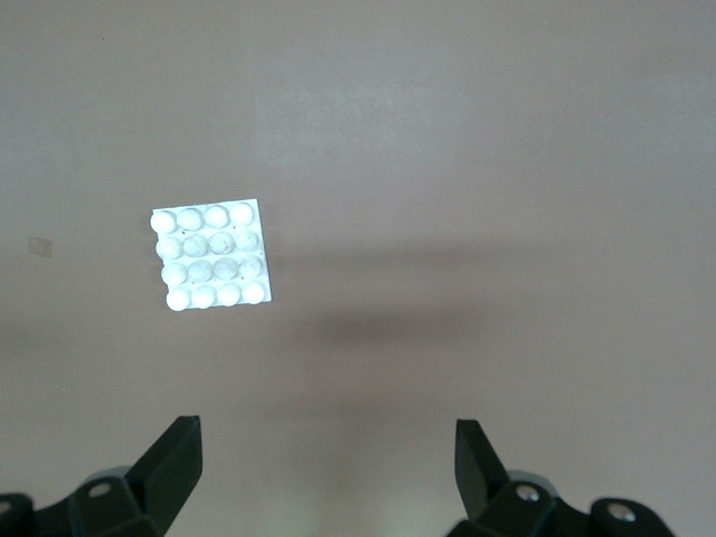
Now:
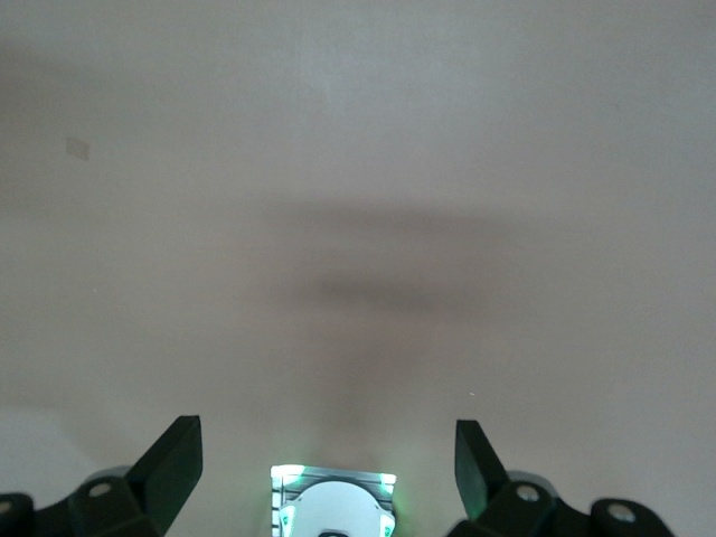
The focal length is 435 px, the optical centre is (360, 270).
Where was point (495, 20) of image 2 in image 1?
[440, 87]
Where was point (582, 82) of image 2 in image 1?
[533, 136]
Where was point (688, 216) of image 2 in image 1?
[660, 254]
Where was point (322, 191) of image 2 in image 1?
[290, 266]
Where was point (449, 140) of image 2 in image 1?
[411, 204]
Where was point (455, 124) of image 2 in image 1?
[415, 188]
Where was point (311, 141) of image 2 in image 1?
[274, 218]
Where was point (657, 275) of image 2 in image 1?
[640, 316]
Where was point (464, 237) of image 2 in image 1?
[439, 298]
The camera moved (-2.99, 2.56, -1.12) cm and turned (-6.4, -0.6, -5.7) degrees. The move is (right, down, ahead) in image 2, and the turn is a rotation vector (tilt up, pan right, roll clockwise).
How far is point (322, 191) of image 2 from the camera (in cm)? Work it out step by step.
Same point in image 1: (290, 266)
Lens distortion: small
With the camera's turn undone = (290, 266) rotated by (6.4, 0.6, 5.7) degrees = (297, 210)
Shift in x = 297 - 322 = -25 px
Pixels from centre = 297 - 360 = -63 px
Depth = (focal length · move right - pixels from centre · move ahead) / shift = (435 · (-2.99) - (-63) · (-1.12)) / (-25) = (-1300.65 - 70.56) / (-25) = -1371.21 / (-25) = 54.8 cm
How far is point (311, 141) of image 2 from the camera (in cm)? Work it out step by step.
Same point in image 1: (274, 218)
Lens distortion: small
With the camera's turn undone = (274, 218) rotated by (6.4, 0.6, 5.7) degrees = (285, 160)
Shift in x = 285 - 311 = -26 px
Pixels from centre = 285 - 360 = -75 px
Depth = (focal length · move right - pixels from centre · move ahead) / shift = (435 · (-2.99) - (-75) · (-1.12)) / (-26) = (-1300.65 - 84) / (-26) = -1384.65 / (-26) = 53.3 cm
